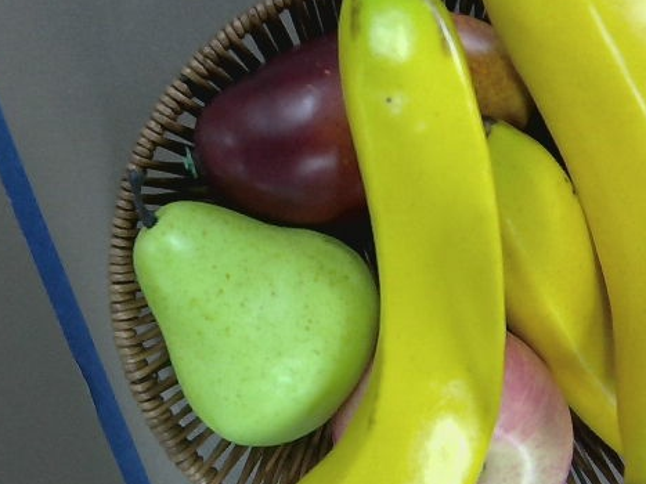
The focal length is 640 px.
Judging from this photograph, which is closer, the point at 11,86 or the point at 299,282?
the point at 299,282

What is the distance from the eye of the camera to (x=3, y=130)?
248mm

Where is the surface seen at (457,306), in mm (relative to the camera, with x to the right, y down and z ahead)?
(34, 16, 164)

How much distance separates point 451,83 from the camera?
0.16 m

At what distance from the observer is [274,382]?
0.644ft

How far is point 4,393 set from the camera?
268mm

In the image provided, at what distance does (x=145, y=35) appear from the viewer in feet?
0.81

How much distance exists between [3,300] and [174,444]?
9.5 centimetres

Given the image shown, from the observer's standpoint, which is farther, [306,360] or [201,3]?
[201,3]

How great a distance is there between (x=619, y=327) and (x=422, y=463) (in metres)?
0.08

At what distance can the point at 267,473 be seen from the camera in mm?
246

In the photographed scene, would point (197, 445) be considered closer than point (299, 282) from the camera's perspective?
No

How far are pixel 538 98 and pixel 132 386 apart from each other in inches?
6.62

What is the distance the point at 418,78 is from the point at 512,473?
132 mm

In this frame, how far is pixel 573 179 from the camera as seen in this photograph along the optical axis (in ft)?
0.64

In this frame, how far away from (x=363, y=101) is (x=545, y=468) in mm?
135

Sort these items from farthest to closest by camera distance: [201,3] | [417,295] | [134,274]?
[201,3] → [134,274] → [417,295]

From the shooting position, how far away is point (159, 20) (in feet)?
0.81

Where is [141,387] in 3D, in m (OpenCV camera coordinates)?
(-0.065, 0.053, 0.231)

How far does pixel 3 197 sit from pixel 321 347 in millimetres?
148

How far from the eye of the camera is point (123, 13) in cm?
24.4

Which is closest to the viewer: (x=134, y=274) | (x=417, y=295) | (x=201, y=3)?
(x=417, y=295)

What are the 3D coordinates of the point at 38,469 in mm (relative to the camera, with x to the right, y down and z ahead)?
(-123, 98, 276)
